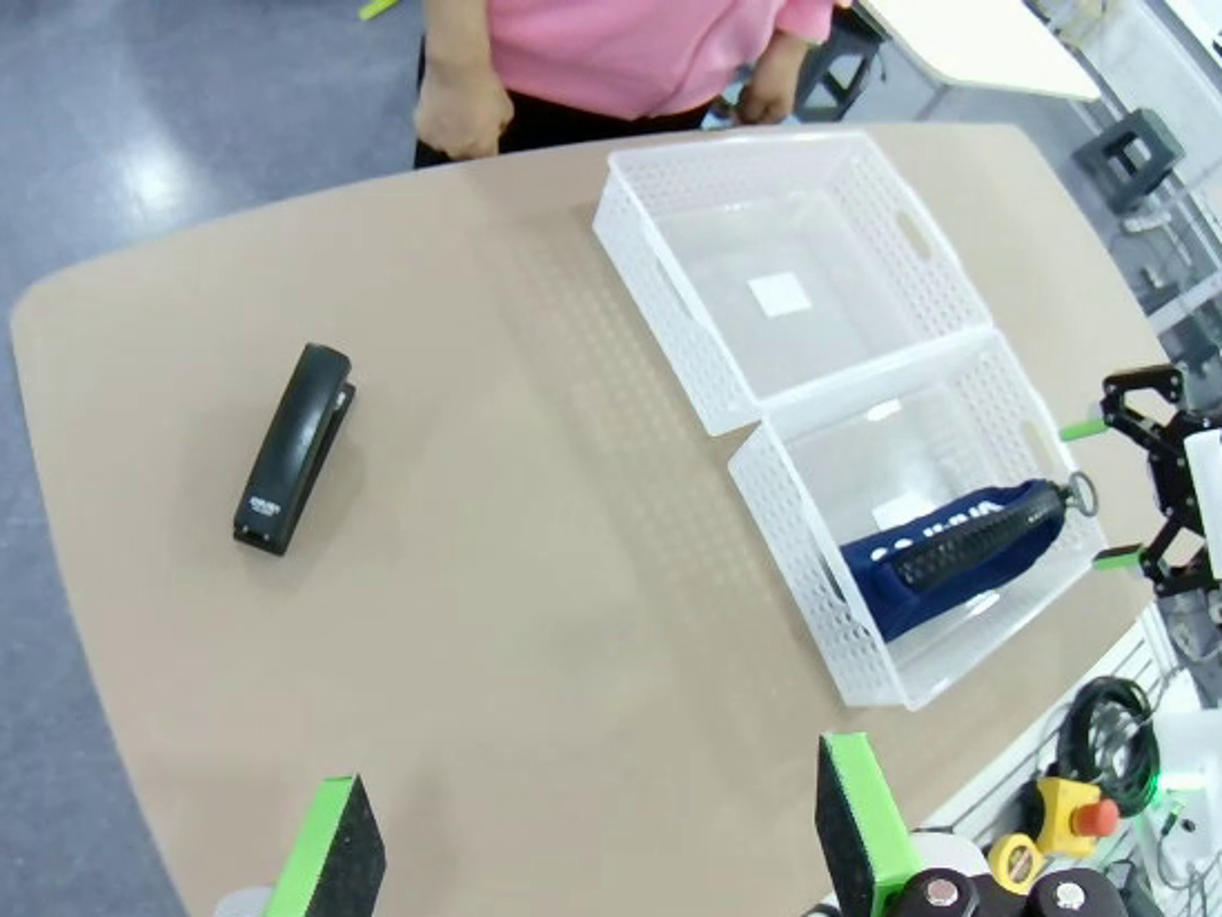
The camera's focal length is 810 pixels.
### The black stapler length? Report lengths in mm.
It measures roughly 120 mm.

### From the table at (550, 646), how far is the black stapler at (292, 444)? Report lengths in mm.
I get 195 mm.

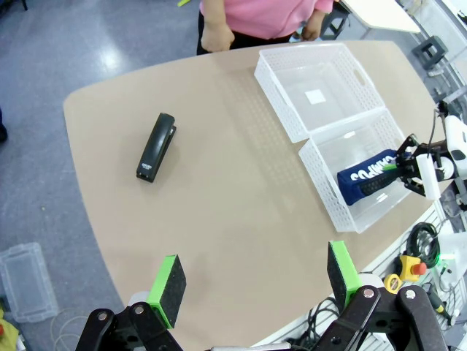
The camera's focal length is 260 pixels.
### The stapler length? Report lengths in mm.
It measures roughly 120 mm.

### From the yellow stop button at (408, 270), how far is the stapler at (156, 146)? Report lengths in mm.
I get 772 mm.

